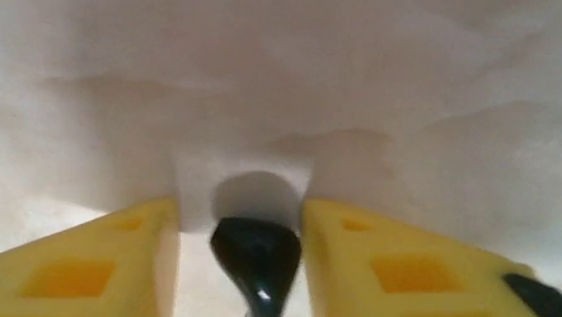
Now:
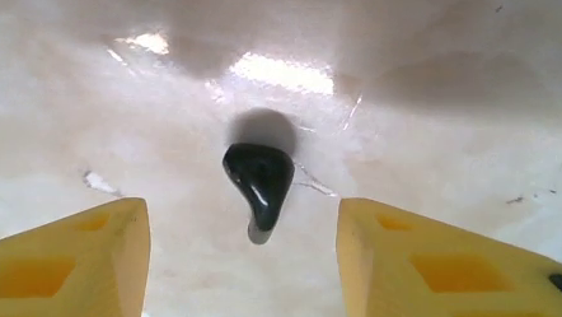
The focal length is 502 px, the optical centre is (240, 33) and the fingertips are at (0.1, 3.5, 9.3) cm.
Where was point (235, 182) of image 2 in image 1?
[224, 268]
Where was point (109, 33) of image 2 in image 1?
[60, 76]
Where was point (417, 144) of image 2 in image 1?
[461, 217]
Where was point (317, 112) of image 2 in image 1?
[331, 178]
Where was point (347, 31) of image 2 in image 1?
[375, 74]
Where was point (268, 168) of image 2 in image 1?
[269, 250]
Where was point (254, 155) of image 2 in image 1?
[250, 233]
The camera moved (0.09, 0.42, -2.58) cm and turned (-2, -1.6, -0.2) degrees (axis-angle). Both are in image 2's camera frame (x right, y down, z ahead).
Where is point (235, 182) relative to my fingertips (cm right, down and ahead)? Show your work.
In image 1: (224, 268)
Lens distortion: small
Without the rotation = (224, 268) rotated by (2, 1.6, 0.2) degrees = (237, 247)
Parallax in y = 247 − 182 = 65 px
Pixels from centre = 247 − 33 = 214 px
Depth = (focal length × move down − pixels from centre × move ahead) ÷ parallax = (502 × 0.42 − 214 × (-2.58)) ÷ 65 = (210.84 − (-552.12)) ÷ 65 = 762.96 ÷ 65 = 11.7 cm
Right of the camera = (x − centre x) × depth ÷ focal length = (235 − 240) × 11.7 ÷ 502 = -0.1 cm
Down from the camera = (y − centre y) × depth ÷ focal length = (182 − 33) × 11.7 ÷ 502 = 3.5 cm
Offset = (right, down, depth) − fingertips = (-0.1, 3.5, 11.7) − (0.1, 3.5, 9.3) = (-0.2, 0.0, 2.4) cm
Would the fingertips close on that exact spot? no
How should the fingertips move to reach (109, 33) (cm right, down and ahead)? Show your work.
In image 1: (60, 76)
Lens distortion: small
Without the rotation = (60, 76) rotated by (2, 1.6, 0.2) degrees = (76, 57)
Parallax in x = 76 − 109 = -33 px
Pixels from centre = 76 − 240 = -164 px
Depth = (focal length × move right − pixels from centre × move ahead) ÷ parallax = (502 × 0.09 − (-164) × (-2.58)) ÷ (-33) = (45.18 − 423.12) ÷ (-33) = -377.94 ÷ (-33) = 11.5 cm
Right of the camera = (x − centre x) × depth ÷ focal length = (109 − 240) × 11.5 ÷ 502 = -3.0 cm
Down from the camera = (y − centre y) × depth ÷ focal length = (33 − 33) × 11.5 ÷ 502 = 0.0 cm
Offset = (right, down, depth) − fingertips = (-3.0, 0.0, 11.5) − (0.1, 3.5, 9.3) = (-3.1, -3.5, 2.2) cm
Would the fingertips close on that exact spot? no
